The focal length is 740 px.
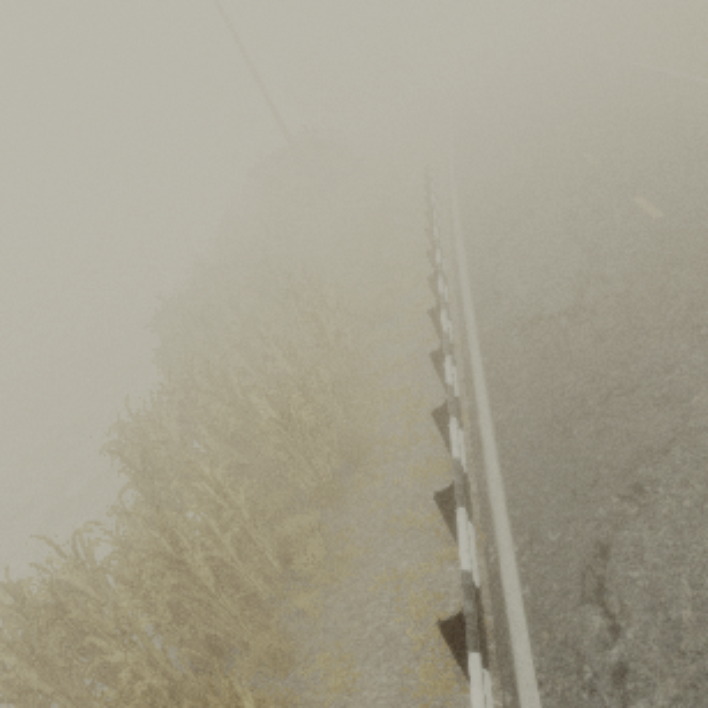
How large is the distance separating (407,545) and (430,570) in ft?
2.41

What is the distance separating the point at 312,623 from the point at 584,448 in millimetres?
3748

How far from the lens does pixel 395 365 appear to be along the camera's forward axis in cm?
1434

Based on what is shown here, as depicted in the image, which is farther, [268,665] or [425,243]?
[425,243]

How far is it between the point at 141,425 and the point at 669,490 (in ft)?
29.3

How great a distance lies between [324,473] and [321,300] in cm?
681

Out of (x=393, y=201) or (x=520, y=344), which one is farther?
(x=393, y=201)

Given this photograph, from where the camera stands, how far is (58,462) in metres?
21.6

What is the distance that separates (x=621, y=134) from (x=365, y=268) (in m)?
7.55

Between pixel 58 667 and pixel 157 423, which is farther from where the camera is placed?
pixel 157 423

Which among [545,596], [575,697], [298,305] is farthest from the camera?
[298,305]

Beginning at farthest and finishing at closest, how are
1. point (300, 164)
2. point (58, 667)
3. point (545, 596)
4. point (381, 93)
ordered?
point (381, 93), point (300, 164), point (58, 667), point (545, 596)

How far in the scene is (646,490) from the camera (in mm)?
7359

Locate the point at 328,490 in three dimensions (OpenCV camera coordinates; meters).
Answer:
(-0.37, 2.00, 10.47)

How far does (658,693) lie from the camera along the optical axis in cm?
517

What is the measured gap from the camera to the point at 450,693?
6244 mm

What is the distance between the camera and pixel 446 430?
964cm

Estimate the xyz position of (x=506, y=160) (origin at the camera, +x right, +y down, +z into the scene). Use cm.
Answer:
(482, -589, 2565)

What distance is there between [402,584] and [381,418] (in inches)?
185

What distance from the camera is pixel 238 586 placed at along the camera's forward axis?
27.8 ft

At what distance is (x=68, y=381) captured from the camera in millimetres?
32957

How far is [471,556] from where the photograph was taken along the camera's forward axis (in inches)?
263
